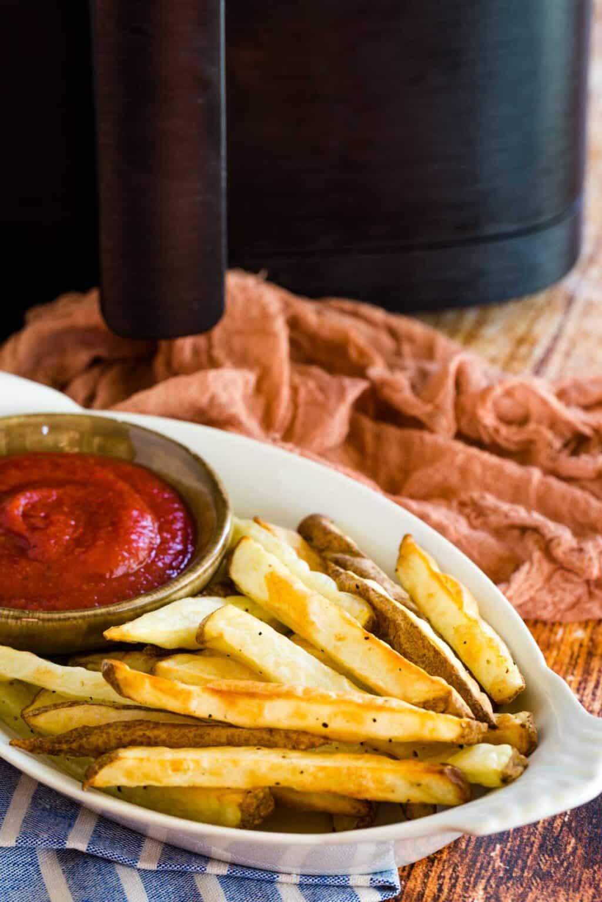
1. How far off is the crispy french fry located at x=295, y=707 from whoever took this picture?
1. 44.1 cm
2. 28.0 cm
1.
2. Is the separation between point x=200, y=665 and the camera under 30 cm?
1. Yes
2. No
2.
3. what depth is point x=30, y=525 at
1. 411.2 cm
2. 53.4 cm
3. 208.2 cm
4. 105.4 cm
2.
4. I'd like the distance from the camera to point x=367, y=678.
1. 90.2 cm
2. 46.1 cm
2.
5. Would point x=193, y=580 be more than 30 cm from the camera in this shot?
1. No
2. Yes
2.
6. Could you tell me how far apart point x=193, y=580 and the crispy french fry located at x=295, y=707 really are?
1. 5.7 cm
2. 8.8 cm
2.
